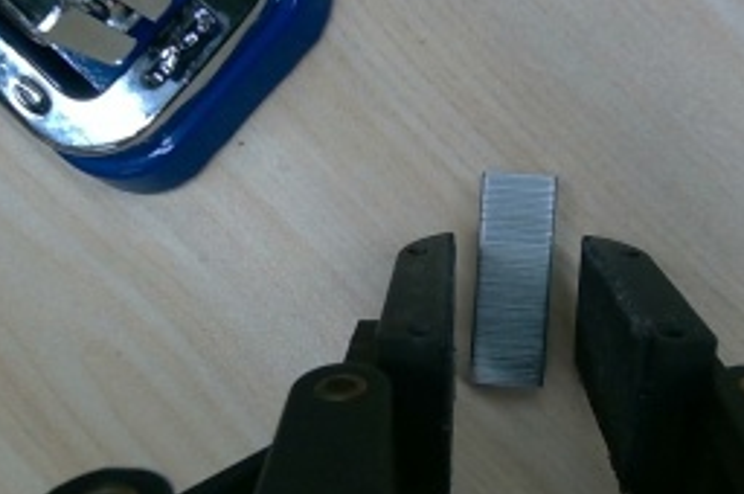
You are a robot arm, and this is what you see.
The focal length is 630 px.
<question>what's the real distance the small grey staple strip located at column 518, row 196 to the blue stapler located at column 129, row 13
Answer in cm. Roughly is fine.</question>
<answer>Just about 7 cm.</answer>
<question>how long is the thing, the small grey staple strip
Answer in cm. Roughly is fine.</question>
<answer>About 4 cm, I think.</answer>
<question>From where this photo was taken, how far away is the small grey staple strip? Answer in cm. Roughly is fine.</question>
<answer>11 cm from the camera.</answer>
